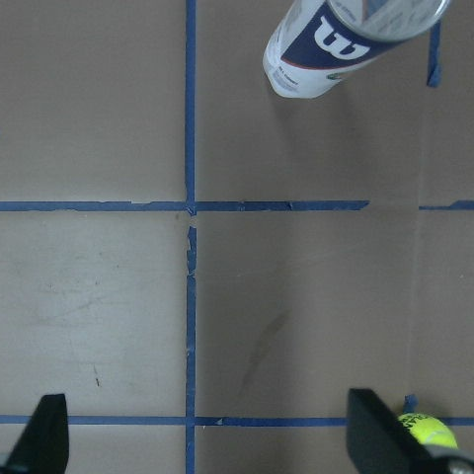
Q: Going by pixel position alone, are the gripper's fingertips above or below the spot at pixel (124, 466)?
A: above
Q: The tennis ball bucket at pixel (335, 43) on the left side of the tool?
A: no
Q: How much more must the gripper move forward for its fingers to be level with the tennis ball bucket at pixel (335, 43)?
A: 5.7 in
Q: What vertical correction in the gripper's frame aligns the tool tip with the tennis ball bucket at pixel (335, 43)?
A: up by 6.5 in
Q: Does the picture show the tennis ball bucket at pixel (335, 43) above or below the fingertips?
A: above
